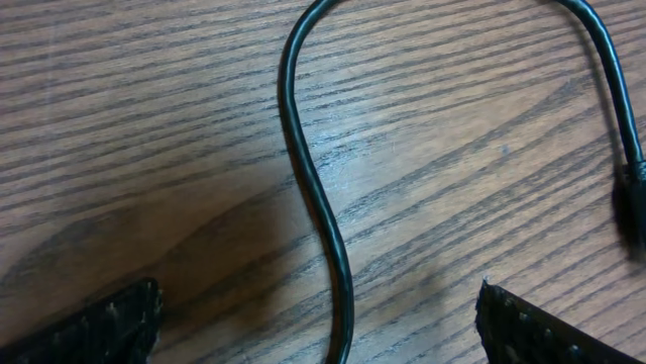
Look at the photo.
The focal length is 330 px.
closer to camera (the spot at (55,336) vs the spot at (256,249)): The spot at (55,336)
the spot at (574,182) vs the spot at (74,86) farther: The spot at (574,182)
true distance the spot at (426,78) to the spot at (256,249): 8 cm
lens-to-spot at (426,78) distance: 12 cm
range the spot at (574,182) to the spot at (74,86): 18 cm
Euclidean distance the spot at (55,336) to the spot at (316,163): 8 cm
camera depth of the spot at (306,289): 11 cm
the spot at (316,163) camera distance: 11 cm
